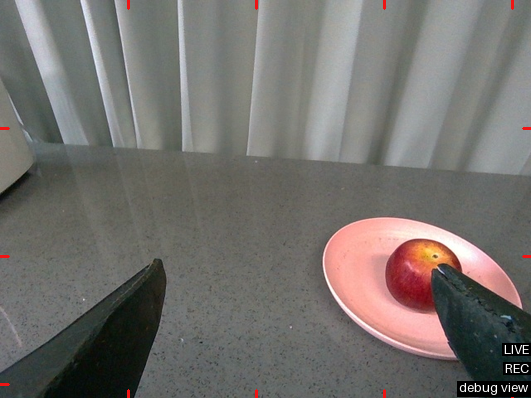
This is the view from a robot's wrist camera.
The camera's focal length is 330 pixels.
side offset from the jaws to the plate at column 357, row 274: Right by 11.1 centimetres.
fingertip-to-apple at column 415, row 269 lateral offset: Right by 15.4 centimetres.
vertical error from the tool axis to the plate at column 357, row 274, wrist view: Down by 22.4 centimetres.
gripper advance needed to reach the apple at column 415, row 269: 19.5 centimetres.
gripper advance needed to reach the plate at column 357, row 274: 24.7 centimetres.
